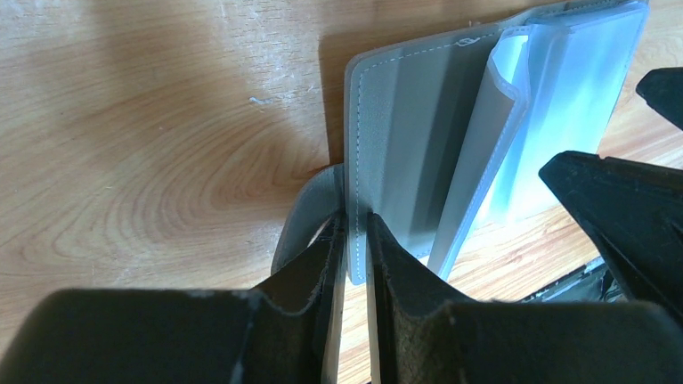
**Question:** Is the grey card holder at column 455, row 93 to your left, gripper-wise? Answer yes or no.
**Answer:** No

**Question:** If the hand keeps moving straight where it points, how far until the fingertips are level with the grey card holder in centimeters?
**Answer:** 2.5 centimetres

